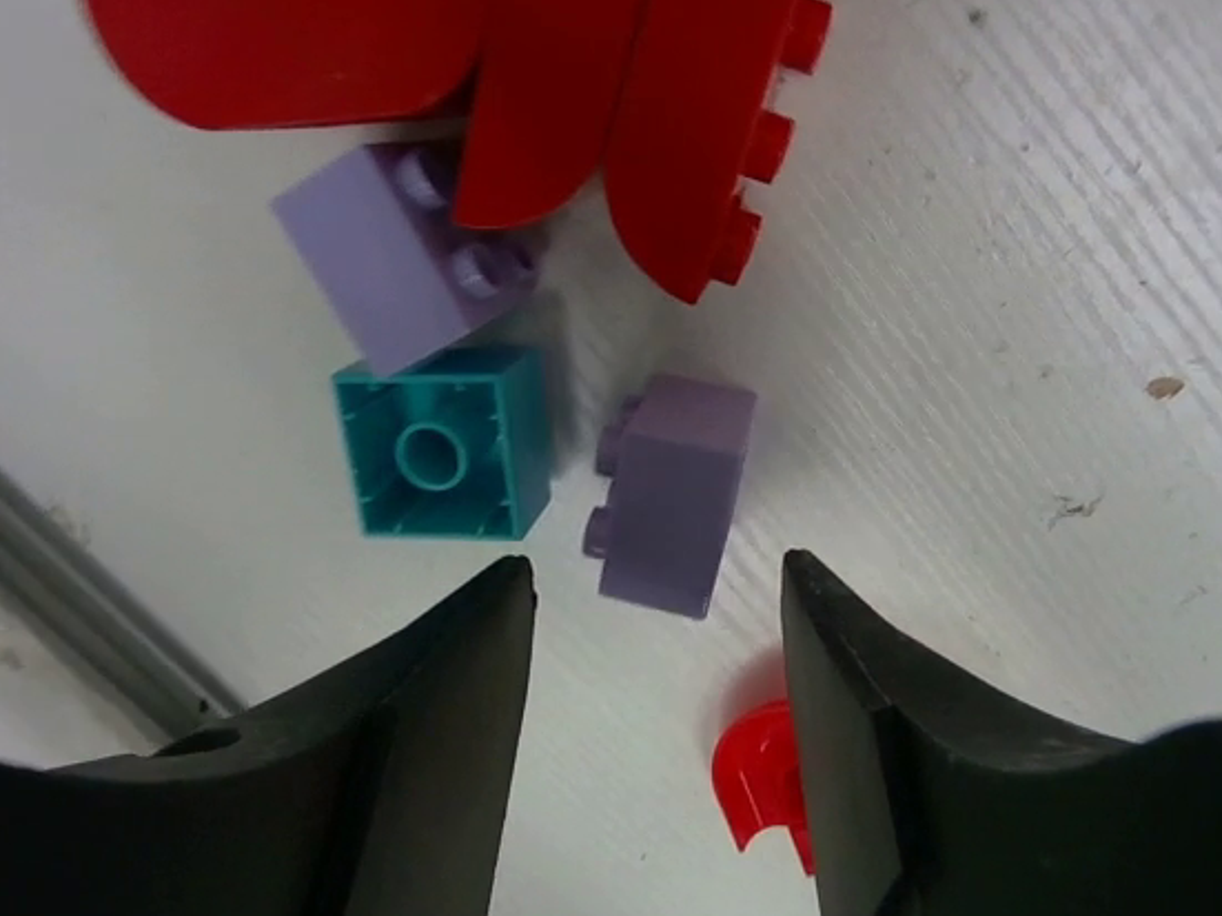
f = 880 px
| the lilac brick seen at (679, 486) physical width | 2 cm |
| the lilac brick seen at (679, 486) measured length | 4 cm |
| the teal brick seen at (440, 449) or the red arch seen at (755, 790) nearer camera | The teal brick |
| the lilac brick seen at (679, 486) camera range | 14 cm |
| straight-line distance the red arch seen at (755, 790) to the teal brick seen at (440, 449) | 10 cm |
